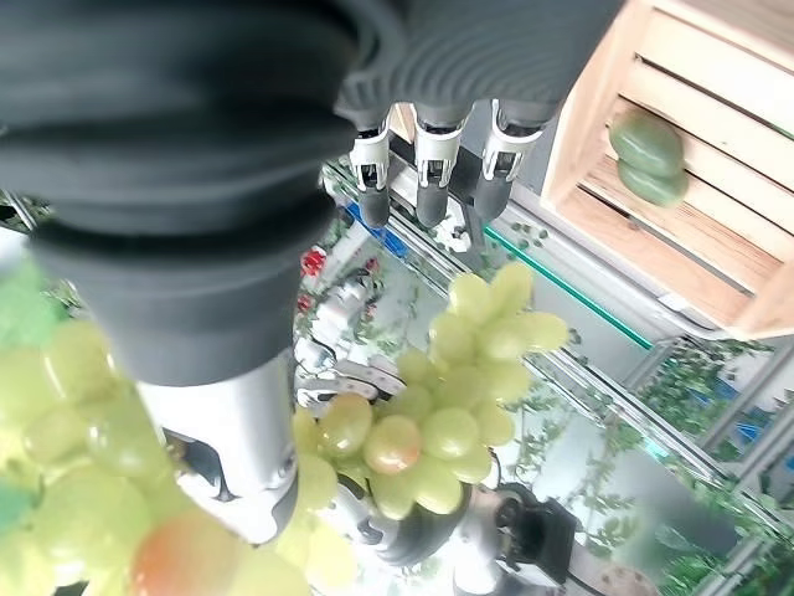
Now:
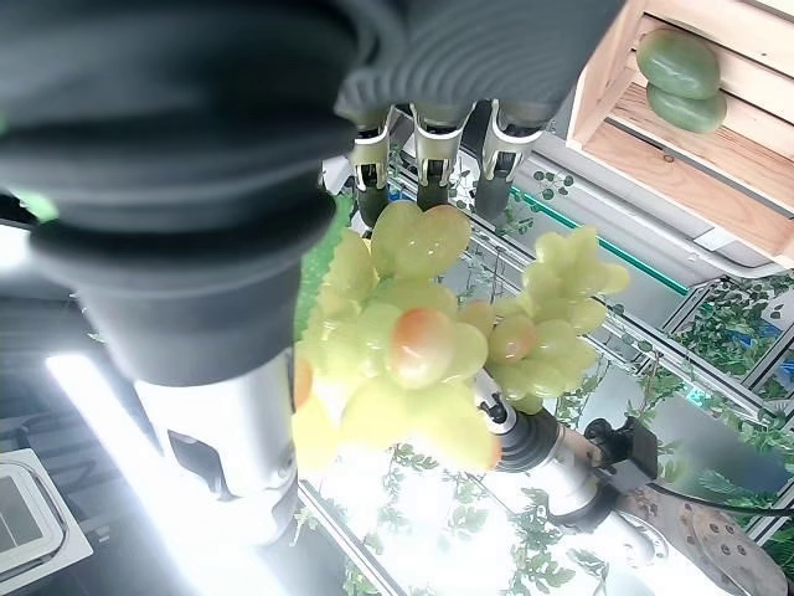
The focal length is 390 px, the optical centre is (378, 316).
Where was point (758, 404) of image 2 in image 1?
[711, 464]
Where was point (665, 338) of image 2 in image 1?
[625, 393]
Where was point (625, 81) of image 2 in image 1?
[598, 153]
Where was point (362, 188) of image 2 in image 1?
on the gripper
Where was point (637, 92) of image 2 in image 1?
[608, 163]
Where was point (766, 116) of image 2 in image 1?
[724, 197]
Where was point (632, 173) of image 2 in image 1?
[600, 236]
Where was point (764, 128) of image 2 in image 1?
[722, 208]
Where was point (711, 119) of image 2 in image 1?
[674, 195]
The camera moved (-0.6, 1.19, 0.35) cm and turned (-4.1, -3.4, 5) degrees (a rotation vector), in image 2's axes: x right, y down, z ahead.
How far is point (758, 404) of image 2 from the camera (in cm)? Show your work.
In image 1: (711, 464)
Lens distortion: small
Corrected for the turn = (711, 464) rotated by (4.1, 3.4, -5) degrees = (756, 409)
Parallax in y = 409 - 404 = 5 px, too small to triangulate
Estimated depth ≈ 84.6 cm
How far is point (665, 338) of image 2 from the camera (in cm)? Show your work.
In image 1: (625, 393)
Lens distortion: small
Corrected for the turn = (625, 393) rotated by (4.1, 3.4, -5) degrees = (661, 344)
Parallax in y = 344 - 338 = 6 px, too small to triangulate
Estimated depth ≈ 97.0 cm
